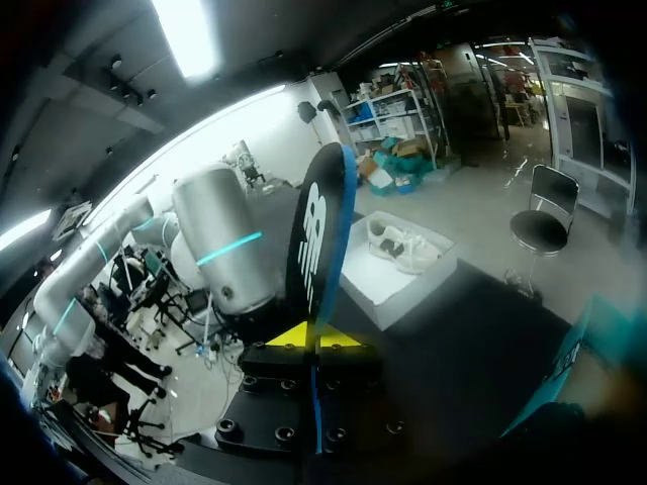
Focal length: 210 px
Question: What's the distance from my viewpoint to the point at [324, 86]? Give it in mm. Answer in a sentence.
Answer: The point at [324, 86] lies at roughly 4020 millimeters from the camera.

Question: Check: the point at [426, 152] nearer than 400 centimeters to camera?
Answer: yep

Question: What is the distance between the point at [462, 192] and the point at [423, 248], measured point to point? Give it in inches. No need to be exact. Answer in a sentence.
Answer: A string stretched from the point at [462, 192] to the point at [423, 248] would measure 92 inches.

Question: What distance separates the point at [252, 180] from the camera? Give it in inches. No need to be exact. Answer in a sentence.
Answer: The distance between the lens and the point at [252, 180] is 62 inches.

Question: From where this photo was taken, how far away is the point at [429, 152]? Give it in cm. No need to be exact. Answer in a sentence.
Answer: Along the camera's viewing axis, the point at [429, 152] is 277 centimeters out.

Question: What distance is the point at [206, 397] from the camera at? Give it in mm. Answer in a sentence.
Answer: The point at [206, 397] lies at roughly 1246 millimeters from the camera.

